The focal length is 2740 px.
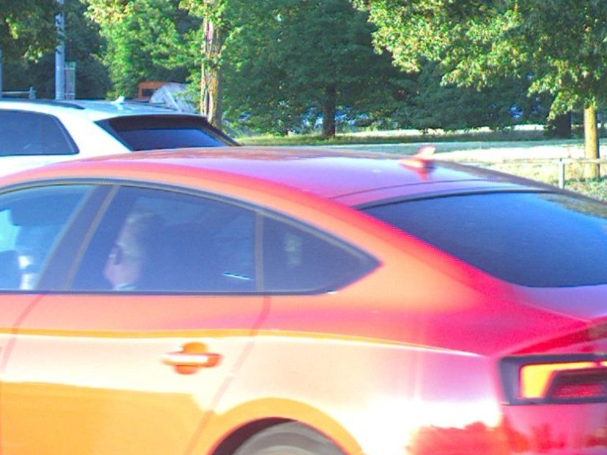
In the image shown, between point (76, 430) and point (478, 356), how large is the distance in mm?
1440

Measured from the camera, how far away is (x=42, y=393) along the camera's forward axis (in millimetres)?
8123

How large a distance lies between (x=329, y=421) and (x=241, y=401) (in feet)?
1.01

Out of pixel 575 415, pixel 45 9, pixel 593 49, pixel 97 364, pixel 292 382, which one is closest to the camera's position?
pixel 575 415

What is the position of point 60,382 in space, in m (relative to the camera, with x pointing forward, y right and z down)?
(8.08, -0.71, 0.45)

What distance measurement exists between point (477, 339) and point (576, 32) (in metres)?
31.4

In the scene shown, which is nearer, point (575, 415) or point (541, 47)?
point (575, 415)

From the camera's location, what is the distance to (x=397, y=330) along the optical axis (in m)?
7.35

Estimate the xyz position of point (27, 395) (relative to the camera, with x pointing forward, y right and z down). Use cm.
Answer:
(817, -82, 49)

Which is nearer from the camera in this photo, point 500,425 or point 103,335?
point 500,425

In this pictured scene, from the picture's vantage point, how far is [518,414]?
6.95m

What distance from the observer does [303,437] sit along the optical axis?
7.40m

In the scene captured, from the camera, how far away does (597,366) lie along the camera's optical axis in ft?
22.6

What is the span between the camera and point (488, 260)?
7289 mm

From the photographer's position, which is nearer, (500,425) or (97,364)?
(500,425)

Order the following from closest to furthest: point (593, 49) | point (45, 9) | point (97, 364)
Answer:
1. point (97, 364)
2. point (593, 49)
3. point (45, 9)

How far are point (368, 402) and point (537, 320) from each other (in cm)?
51

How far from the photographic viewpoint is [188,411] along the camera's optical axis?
7686 mm

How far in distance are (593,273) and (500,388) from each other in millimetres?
431

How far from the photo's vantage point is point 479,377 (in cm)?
706

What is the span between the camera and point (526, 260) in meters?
7.24

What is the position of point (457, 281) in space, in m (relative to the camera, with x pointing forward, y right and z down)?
(7.28, 0.41, 0.14)

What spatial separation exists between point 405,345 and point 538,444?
55 centimetres
